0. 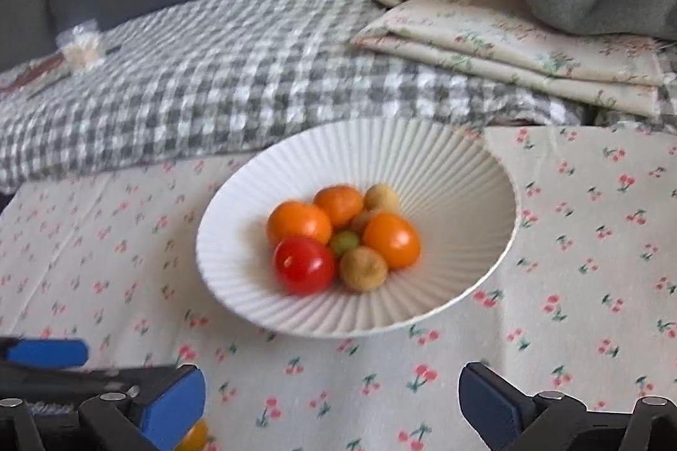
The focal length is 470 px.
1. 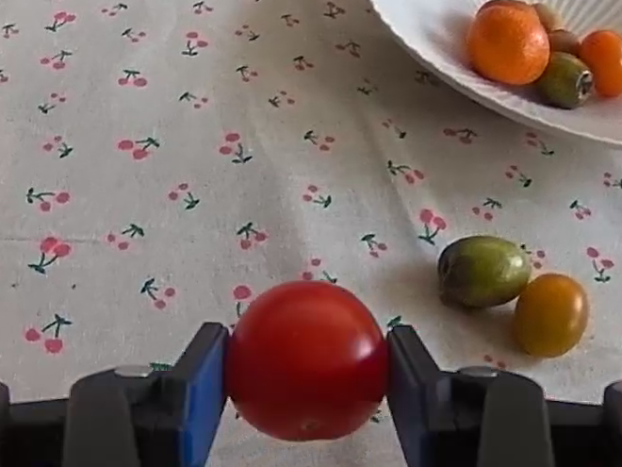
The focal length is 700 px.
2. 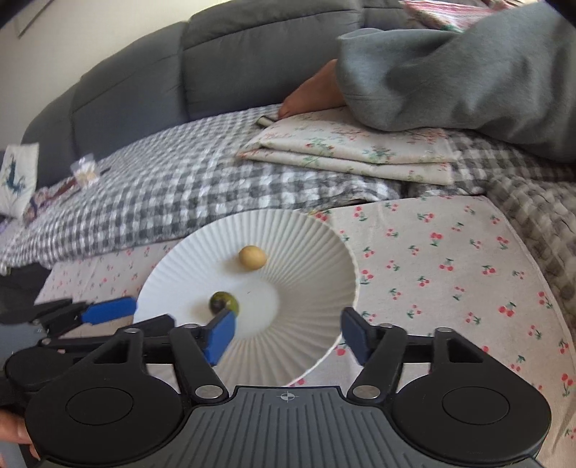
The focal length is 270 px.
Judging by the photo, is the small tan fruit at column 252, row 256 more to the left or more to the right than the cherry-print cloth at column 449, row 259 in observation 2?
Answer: Left
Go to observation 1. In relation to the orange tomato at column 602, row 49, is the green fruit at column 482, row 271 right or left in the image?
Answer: Left
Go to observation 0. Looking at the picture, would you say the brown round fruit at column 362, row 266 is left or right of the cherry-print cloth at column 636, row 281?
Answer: Left
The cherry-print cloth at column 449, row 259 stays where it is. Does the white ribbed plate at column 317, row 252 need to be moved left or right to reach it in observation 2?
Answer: Right
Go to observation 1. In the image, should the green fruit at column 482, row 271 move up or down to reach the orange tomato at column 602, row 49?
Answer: Up
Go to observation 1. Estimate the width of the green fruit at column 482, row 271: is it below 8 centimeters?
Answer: Yes
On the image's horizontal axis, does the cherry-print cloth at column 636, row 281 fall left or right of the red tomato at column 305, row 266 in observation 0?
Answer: Right
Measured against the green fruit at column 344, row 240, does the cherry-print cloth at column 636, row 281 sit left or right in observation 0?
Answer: Right
